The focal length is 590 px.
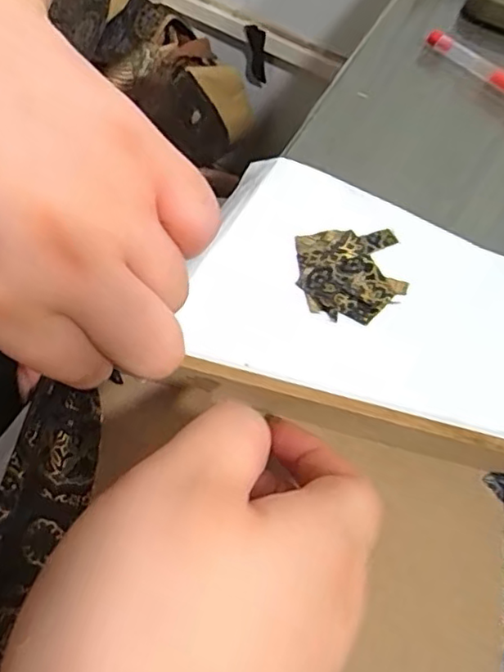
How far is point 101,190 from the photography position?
15.8cm

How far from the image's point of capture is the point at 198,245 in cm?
19.1

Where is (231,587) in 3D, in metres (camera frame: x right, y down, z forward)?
(-0.005, 0.051, 0.122)

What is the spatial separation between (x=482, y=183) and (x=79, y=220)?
0.832ft

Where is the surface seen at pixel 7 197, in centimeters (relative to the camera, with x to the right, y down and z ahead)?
(-6.4, -3.6, 14.4)

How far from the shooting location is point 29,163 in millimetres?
147

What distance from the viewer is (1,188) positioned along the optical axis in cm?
14.3

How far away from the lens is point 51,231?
14.9 centimetres

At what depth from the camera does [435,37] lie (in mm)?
351

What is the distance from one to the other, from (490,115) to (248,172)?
13.7 cm

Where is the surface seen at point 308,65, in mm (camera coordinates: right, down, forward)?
(65, -364, 820)

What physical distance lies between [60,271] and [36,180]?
0.025 m

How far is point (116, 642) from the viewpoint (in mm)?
107

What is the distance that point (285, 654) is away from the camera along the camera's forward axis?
12.6 centimetres

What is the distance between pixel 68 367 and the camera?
181 millimetres
